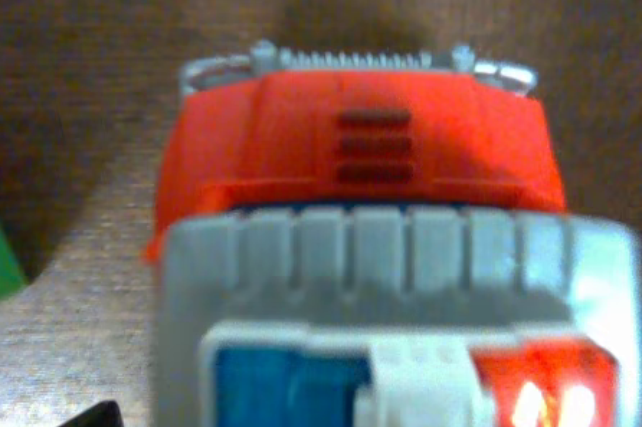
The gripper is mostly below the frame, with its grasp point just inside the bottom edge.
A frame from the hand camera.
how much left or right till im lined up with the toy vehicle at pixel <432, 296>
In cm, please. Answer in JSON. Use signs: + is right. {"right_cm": 1.0}
